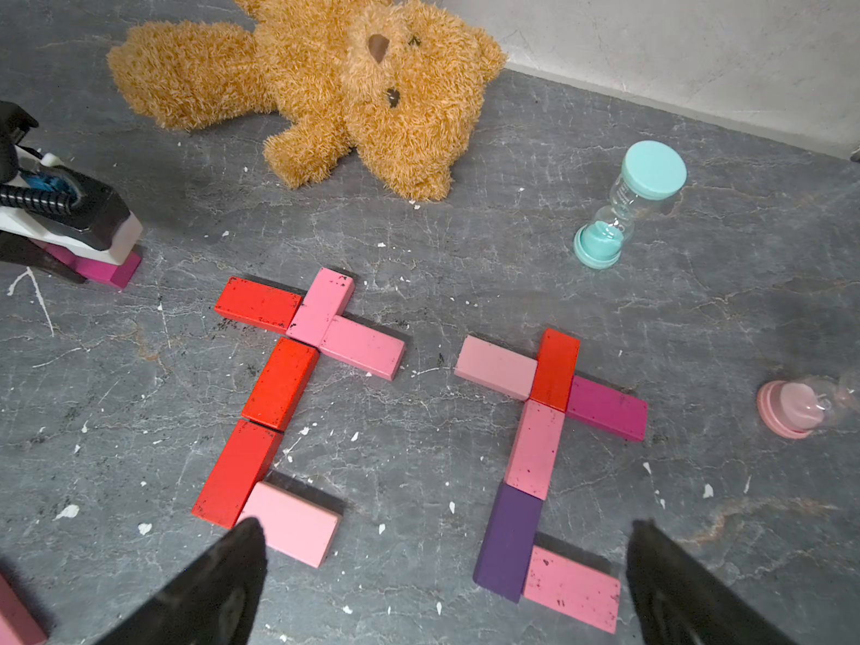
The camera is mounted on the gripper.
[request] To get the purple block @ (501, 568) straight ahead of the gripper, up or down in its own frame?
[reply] down
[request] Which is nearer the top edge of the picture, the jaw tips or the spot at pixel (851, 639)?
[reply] the jaw tips
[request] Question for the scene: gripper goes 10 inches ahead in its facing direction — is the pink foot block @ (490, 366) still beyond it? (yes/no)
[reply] no
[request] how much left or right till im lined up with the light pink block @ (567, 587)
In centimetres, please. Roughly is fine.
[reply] right 7 centimetres
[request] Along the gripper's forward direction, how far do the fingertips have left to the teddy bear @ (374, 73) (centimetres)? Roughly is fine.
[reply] 26 centimetres
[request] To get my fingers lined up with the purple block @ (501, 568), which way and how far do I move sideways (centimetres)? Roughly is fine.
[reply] right 3 centimetres
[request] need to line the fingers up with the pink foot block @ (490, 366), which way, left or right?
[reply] right
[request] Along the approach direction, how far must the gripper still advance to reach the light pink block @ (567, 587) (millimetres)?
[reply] 80 millimetres
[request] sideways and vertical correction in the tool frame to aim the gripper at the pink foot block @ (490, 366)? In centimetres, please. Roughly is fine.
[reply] right 3 centimetres / down 6 centimetres
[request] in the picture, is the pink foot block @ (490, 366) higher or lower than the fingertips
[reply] higher
